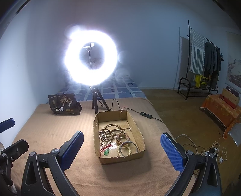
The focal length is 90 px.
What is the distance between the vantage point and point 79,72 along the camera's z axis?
0.441m

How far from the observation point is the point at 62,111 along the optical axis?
52.0cm

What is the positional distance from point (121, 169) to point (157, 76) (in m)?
1.889

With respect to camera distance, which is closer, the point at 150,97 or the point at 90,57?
the point at 90,57

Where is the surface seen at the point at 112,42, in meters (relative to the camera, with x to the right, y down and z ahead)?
(-0.040, -0.285, 0.358)

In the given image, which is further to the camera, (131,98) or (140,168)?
(131,98)

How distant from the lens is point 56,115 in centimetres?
51.9

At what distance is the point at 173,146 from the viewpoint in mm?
76

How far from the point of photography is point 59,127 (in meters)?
0.431

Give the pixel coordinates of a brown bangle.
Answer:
[122, 138]

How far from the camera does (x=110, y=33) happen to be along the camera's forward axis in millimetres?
1276

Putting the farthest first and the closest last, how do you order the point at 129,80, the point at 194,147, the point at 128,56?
the point at 128,56, the point at 129,80, the point at 194,147

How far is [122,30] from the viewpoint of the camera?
4.160 ft

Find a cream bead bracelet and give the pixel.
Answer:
(129,151)

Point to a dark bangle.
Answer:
(133, 145)

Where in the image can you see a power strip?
[213,151]

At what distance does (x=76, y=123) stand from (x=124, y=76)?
3.955ft

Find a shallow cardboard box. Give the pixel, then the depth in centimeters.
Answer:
(136,128), 38.3 centimeters

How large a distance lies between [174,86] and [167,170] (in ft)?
6.955

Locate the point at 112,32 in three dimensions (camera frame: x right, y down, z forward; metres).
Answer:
(-0.152, -1.274, 1.275)

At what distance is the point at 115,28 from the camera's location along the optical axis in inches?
48.57

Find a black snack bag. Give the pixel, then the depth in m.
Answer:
(64, 105), 0.514 m

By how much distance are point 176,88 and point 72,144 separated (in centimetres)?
238.4
